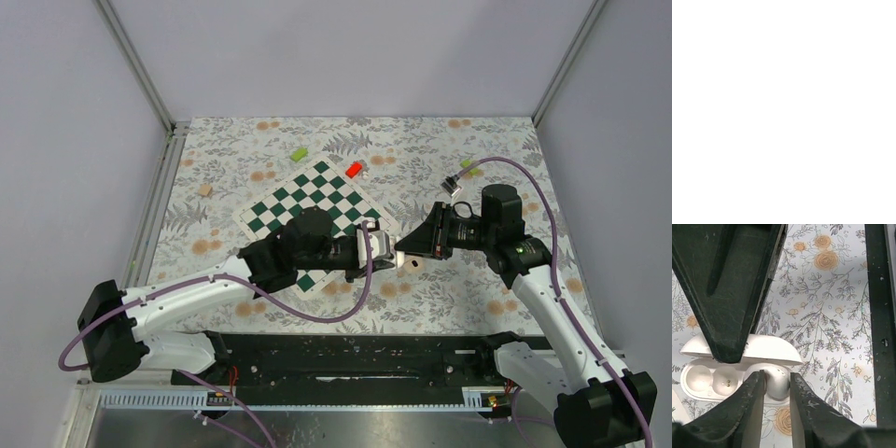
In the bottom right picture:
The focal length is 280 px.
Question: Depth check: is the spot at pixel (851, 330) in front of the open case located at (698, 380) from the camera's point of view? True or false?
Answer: False

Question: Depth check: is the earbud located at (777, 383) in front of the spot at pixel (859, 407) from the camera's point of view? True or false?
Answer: True

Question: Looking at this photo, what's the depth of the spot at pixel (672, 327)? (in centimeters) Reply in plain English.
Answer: Relative to the camera, the spot at pixel (672, 327) sits at a depth of 46.0 cm.

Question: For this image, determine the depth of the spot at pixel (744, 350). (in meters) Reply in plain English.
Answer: The spot at pixel (744, 350) lies at roughly 0.141 m from the camera.

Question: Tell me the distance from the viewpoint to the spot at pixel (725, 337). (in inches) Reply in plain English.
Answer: The range from the camera to the spot at pixel (725, 337) is 5.3 in.

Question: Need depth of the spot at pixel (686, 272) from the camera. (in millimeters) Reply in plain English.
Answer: From the viewpoint of this photo, the spot at pixel (686, 272) is 134 mm away.

